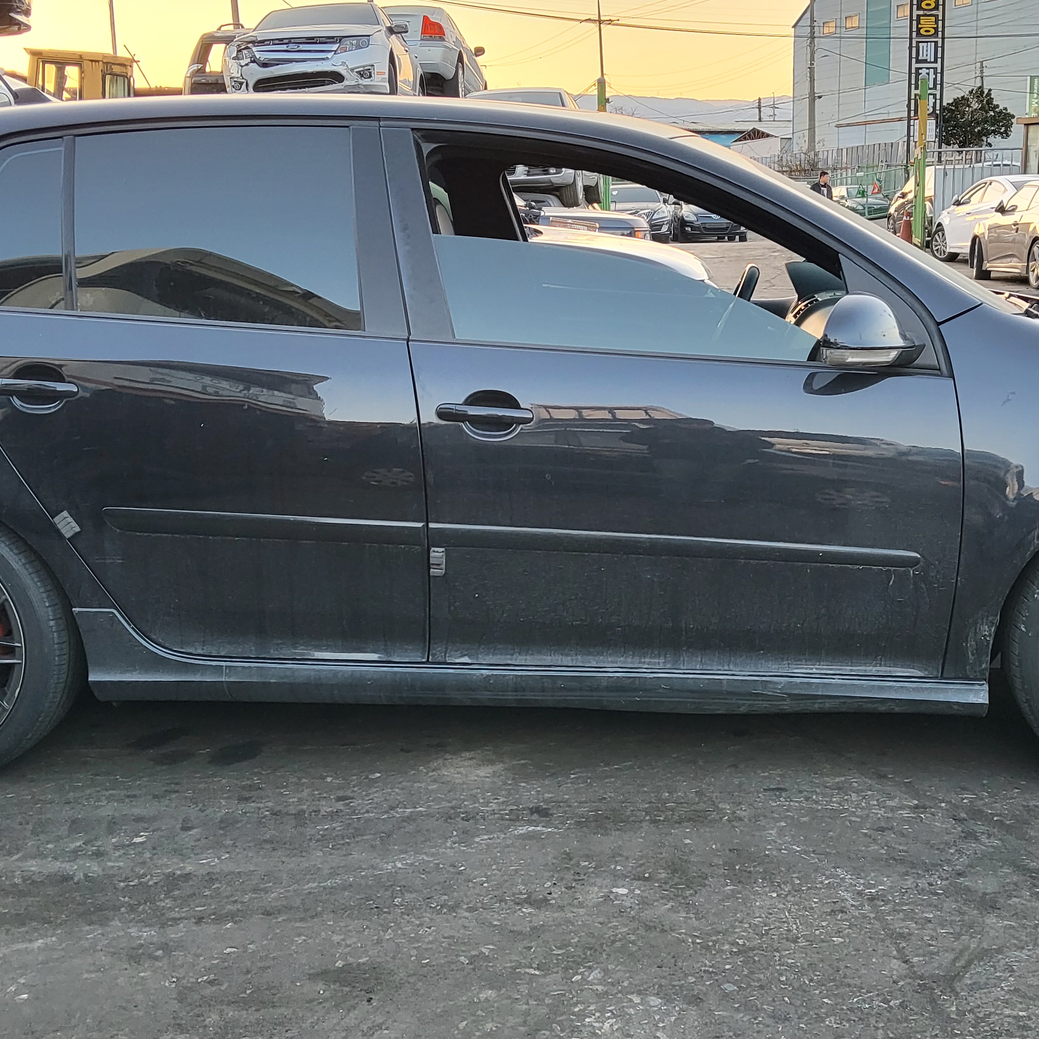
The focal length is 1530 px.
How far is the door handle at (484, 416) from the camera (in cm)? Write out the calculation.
Opposite edges: (435, 413), (533, 419)
Physical span: about 19.1 cm
Span in pixels = sqrt((533 - 435)^2 + (419 - 413)^2) = 98 px
Distance from the camera = focal length * physical span / span in pixels = 1530 * 19.1 / 98 = 298.2 cm
